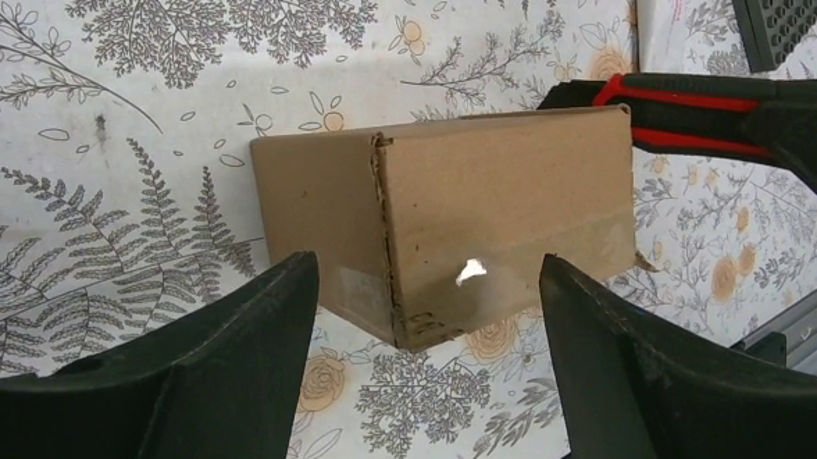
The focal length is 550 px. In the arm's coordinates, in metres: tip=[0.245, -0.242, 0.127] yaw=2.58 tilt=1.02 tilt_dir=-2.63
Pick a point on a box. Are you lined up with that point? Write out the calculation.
Box: pixel (431, 221)
Going straight down, the gripper lands at: (428, 268)
Offset right in the picture ≈ 0.001 m
Offset up in the picture ≈ 0.012 m
Picture right, in the arm's axes = (cos(yaw), sin(yaw)) = (cos(2.58), sin(2.58)) = (-0.846, 0.533)
Picture up, in the arm's axes = (-sin(yaw), cos(yaw)) = (-0.533, -0.846)
Move = offset right × picture right + offset up × picture up = 0.001 × (-0.846, 0.533) + 0.012 × (-0.533, -0.846) = (-0.007, -0.010) m
Goal = tip + move = (0.245, -0.242) + (-0.007, -0.010) = (0.238, -0.252) m
Distance to move = √((-0.007)² + (-0.010)²) = 0.012 m
Lined up (within 0.02 m)? 0.012 < 0.02, so yes
